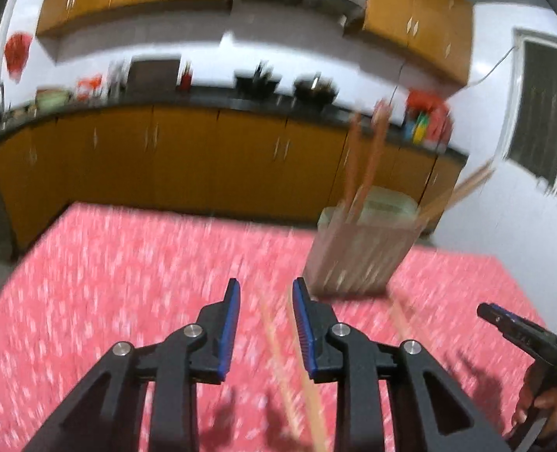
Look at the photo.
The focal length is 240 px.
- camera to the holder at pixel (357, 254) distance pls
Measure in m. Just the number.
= 0.275
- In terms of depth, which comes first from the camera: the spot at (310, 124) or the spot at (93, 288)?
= spot at (93, 288)
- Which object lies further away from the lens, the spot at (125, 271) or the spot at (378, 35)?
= spot at (378, 35)
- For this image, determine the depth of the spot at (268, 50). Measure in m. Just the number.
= 1.440
